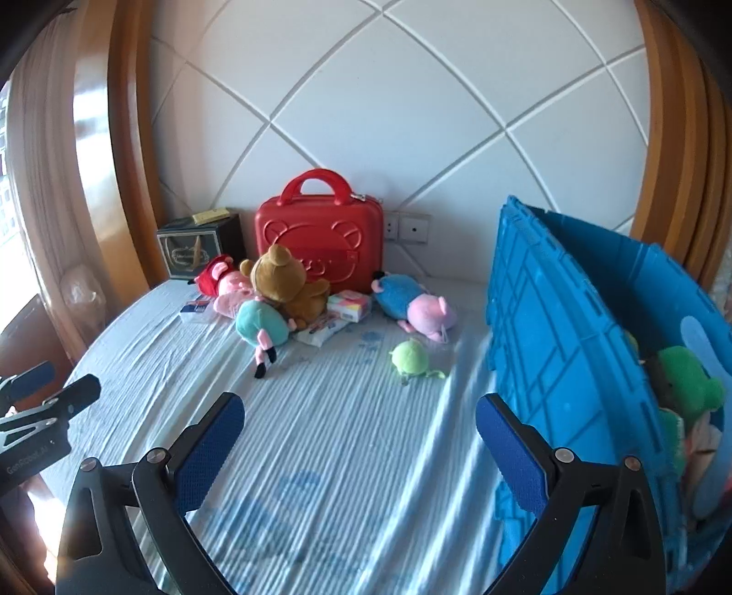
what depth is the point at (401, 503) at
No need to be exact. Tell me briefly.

Maybe 32 cm.

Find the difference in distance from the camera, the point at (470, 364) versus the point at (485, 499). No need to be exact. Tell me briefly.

21 cm.

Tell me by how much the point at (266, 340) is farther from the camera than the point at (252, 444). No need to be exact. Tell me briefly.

by 12 cm

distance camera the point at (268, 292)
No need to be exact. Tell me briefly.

53 cm.

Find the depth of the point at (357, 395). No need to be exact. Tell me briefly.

Its depth is about 47 cm.

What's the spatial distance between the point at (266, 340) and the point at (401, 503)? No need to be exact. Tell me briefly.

roughly 36 cm

